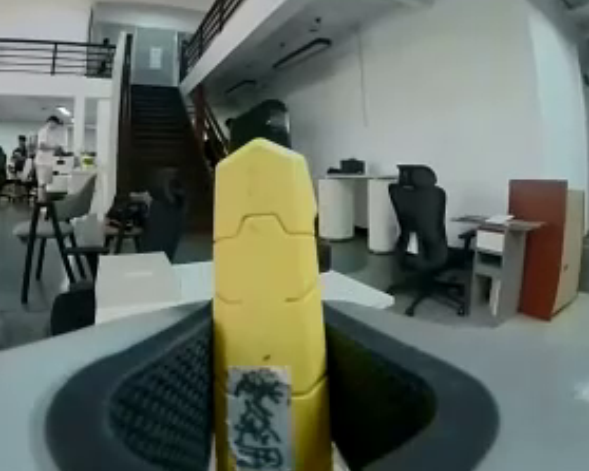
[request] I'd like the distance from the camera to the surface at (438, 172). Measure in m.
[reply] about 2.817 meters
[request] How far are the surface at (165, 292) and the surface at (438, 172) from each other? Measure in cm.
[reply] about 267.8 centimeters
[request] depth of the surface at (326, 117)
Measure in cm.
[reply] about 406.2 centimeters
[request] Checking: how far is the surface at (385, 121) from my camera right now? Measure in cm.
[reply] about 322.6 centimeters
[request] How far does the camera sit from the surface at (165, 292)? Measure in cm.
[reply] about 86.3 centimeters
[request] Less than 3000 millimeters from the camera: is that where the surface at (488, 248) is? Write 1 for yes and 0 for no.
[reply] 1
